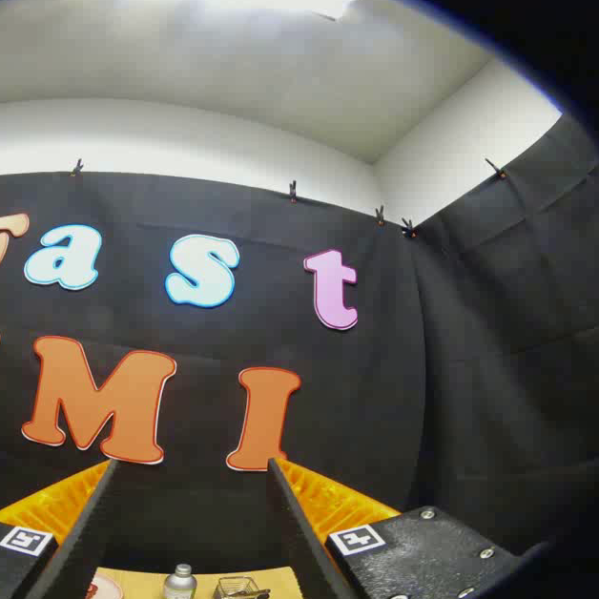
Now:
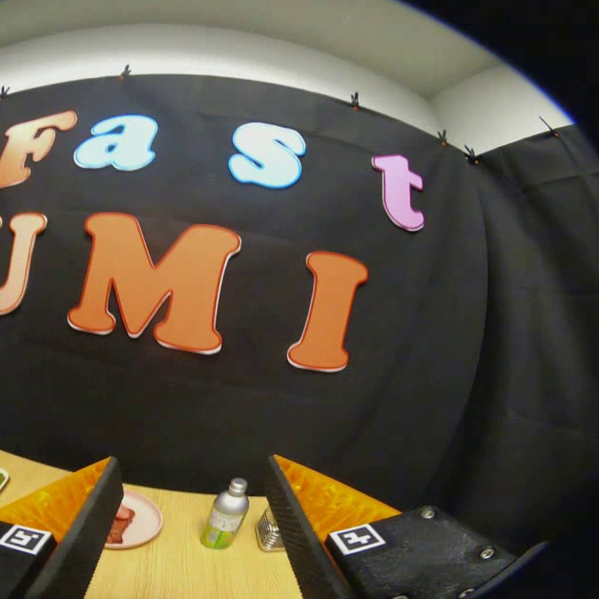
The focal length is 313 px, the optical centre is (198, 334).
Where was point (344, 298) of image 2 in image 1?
[278, 407]
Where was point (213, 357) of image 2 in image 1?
[156, 466]
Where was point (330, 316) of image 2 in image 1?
[265, 425]
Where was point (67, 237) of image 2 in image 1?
[18, 354]
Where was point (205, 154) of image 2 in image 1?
[144, 271]
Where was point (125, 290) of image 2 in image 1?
[72, 410]
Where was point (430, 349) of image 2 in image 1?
[370, 437]
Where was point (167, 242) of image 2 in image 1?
[109, 367]
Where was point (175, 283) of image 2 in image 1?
[117, 405]
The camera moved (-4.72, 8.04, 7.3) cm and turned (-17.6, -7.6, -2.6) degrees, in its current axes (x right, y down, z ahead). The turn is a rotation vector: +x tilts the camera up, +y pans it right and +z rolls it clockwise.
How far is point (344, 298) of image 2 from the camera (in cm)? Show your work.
Same point in image 1: (278, 407)
Lens distortion: too large to triangulate
Depth ≈ 68.2 cm
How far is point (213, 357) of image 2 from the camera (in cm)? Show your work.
Same point in image 1: (156, 466)
Lens distortion: too large to triangulate
Depth ≈ 70.8 cm
